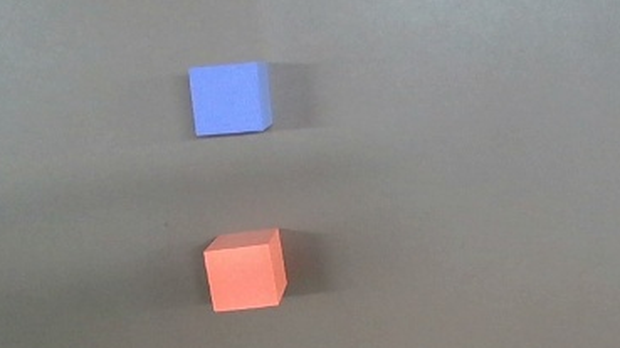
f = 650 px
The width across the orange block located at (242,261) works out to 3 inches.
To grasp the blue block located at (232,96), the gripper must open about 3 inches.
